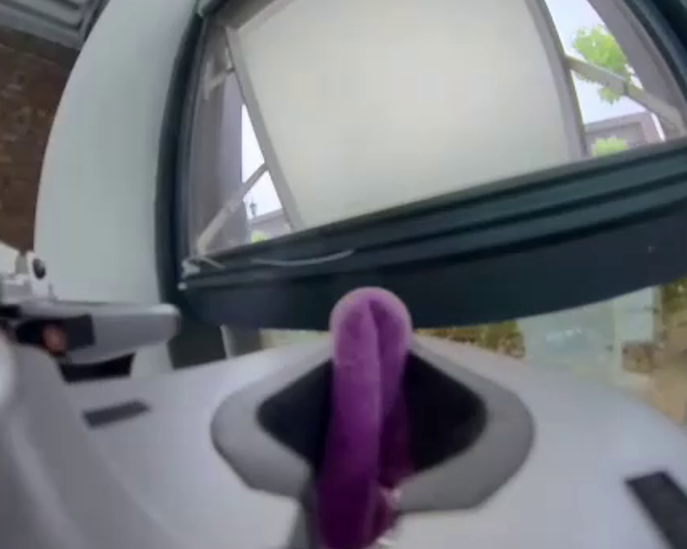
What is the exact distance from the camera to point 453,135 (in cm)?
40.2

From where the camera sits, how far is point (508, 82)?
0.302 m

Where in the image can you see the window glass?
(409, 74)

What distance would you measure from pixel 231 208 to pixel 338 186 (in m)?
0.276

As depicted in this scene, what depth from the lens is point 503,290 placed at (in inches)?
7.24

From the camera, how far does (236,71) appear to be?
20.41 inches

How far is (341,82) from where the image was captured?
44.7 centimetres

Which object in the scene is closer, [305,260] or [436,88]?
[305,260]

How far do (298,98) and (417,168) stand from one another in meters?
0.360

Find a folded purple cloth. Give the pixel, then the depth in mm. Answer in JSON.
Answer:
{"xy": [367, 410], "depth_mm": 90}

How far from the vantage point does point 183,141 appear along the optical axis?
0.426m

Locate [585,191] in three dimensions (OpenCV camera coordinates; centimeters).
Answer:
(18.4, -5.4, 12.4)

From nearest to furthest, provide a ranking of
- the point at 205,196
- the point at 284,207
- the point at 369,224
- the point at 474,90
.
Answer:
the point at 369,224 < the point at 474,90 < the point at 205,196 < the point at 284,207

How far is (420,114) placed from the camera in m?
0.411

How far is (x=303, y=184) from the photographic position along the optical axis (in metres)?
0.625

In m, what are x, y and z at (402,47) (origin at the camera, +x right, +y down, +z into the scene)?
(0.115, -0.467, 0.353)

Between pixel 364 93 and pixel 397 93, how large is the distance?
79 mm

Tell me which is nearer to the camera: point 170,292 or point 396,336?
point 396,336

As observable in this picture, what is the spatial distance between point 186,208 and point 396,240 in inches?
17.33
